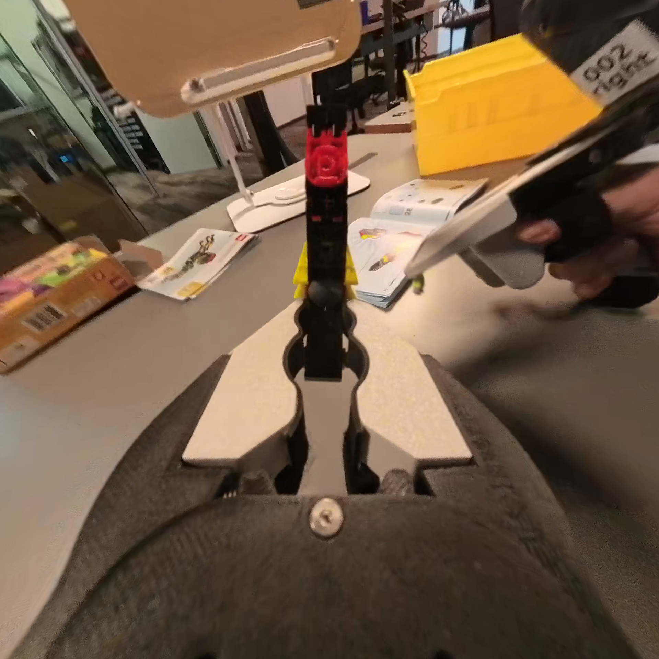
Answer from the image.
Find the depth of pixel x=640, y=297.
about 17.6 cm
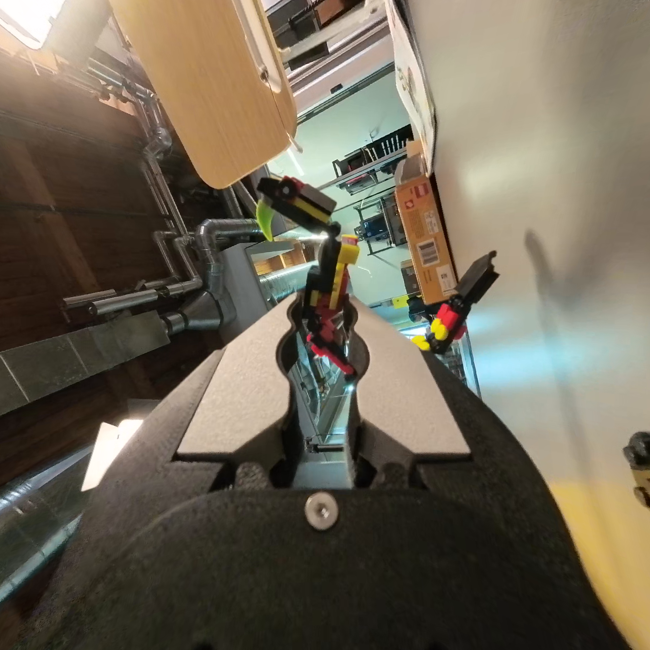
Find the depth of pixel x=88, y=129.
about 241.9 cm
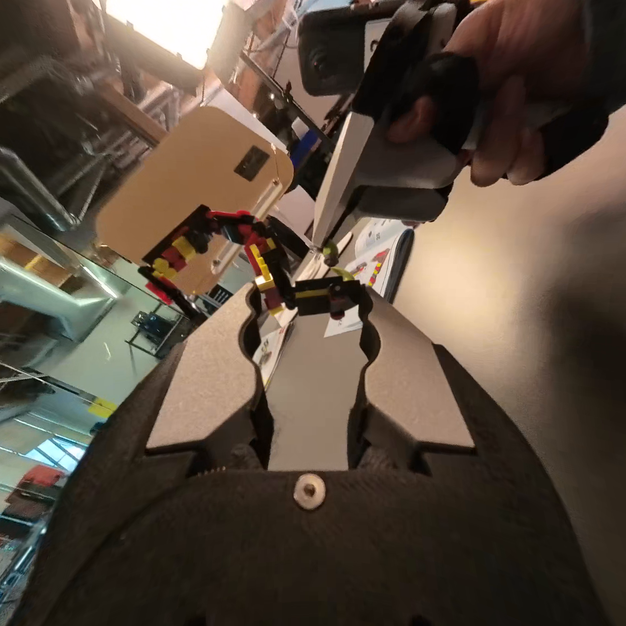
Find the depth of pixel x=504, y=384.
about 13.3 cm
